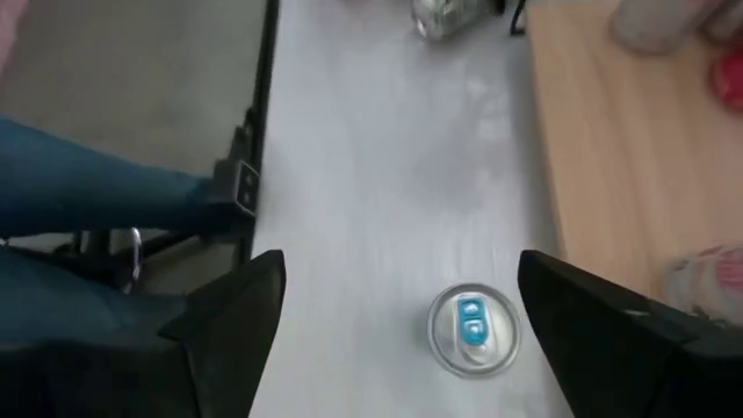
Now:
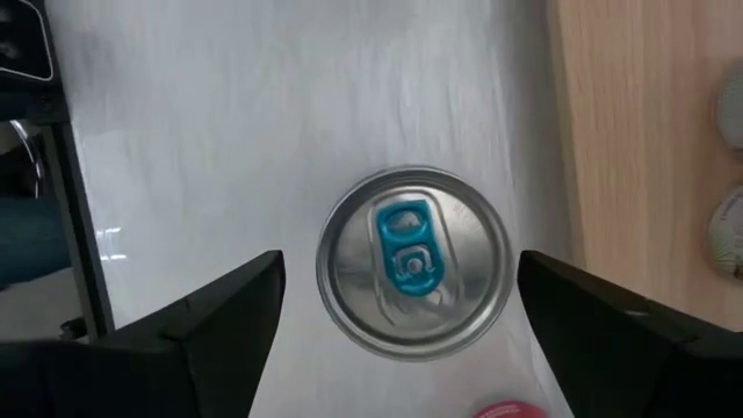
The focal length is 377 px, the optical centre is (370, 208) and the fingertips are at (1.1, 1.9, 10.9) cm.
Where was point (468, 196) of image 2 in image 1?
[501, 300]
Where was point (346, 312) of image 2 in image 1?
[436, 348]
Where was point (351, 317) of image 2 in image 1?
[438, 350]
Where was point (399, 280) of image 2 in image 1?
[466, 335]
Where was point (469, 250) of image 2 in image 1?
[501, 327]
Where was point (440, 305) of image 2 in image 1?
[485, 353]
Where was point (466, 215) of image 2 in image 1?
[500, 309]
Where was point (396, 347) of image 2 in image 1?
[459, 372]
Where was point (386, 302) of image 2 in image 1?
[457, 346]
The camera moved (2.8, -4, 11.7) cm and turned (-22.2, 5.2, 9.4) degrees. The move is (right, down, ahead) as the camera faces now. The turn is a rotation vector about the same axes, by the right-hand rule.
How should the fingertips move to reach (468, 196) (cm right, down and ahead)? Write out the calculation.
In image 1: (501, 300)
Lens distortion: small
Corrected for the turn = (501, 300) rotated by (22.2, -5.2, -9.4) degrees = (464, 133)
Parallax in y = 133 - 196 = -63 px
Pixels from centre = 133 - 208 = -75 px
Depth = (focal length × move down - pixels from centre × move ahead) / parallax = (377 × (-4) - (-75) × 11.7) / (-63) = (-1508 - (-877.5)) / (-63) = -630.5 / (-63) = 10.0 cm
Right of the camera = (x - centre x) × depth / focal length = (468 - 370) × 10.0 / 377 = 2.6 cm
Down from the camera = (y - centre y) × depth / focal length = (196 - 208) × 10.0 / 377 = -0.3 cm
Offset = (right, down, depth) - fingertips = (2.6, -0.3, 10.0) - (1.1, 1.9, 10.9) = (1.5, -2.2, -0.9) cm
If I closed now, would that point be between the fingertips? no
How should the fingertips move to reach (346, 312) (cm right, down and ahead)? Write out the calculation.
In image 1: (436, 348)
Lens distortion: small
Corrected for the turn = (436, 348) rotated by (22.2, -5.2, -9.4) degrees = (407, 187)
Parallax in y = 187 - 312 = -125 px
Pixels from centre = 187 - 208 = -21 px
Depth = (focal length × move down - pixels from centre × move ahead) / parallax = (377 × (-4) - (-21) × 11.7) / (-125) = (-1508 - (-245.7)) / (-125) = -1262.3 / (-125) = 10.1 cm
Right of the camera = (x - centre x) × depth / focal length = (346 - 370) × 10.1 / 377 = -0.6 cm
Down from the camera = (y - centre y) × depth / focal length = (312 - 208) × 10.1 / 377 = 2.8 cm
Offset = (right, down, depth) - fingertips = (-0.6, 2.8, 10.1) - (1.1, 1.9, 10.9) = (-1.7, 0.9, -0.8) cm
If I closed now, would that point be between the fingertips? yes
